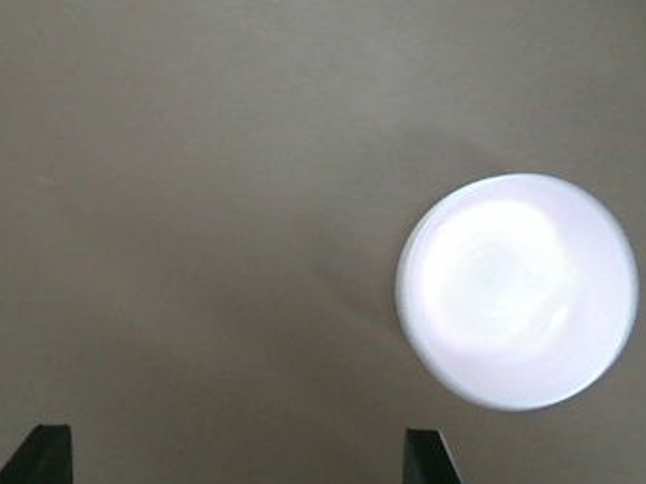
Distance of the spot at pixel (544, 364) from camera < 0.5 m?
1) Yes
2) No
1
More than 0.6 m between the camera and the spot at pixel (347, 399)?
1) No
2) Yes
1
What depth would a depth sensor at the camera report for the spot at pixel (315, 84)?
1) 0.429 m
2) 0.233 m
1
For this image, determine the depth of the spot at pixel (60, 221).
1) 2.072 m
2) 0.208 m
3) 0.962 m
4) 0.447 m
4
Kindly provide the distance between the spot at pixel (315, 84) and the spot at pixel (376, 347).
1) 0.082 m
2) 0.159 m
2
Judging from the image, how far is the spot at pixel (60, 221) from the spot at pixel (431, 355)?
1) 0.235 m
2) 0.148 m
1
